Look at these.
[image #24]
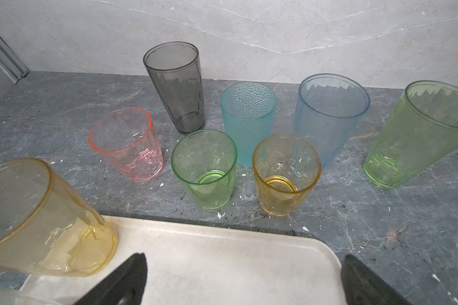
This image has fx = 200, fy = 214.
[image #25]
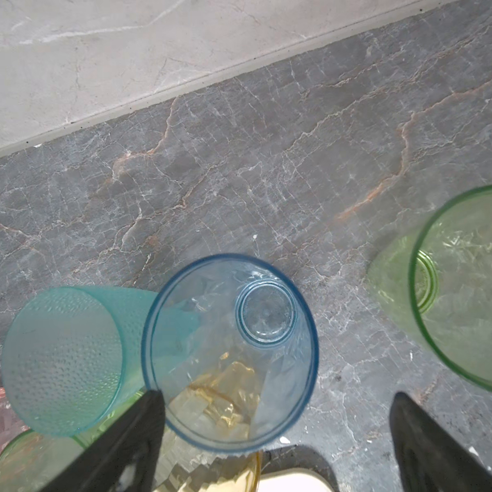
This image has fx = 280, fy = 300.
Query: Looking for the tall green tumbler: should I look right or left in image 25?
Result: left
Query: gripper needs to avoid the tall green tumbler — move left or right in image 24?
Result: left
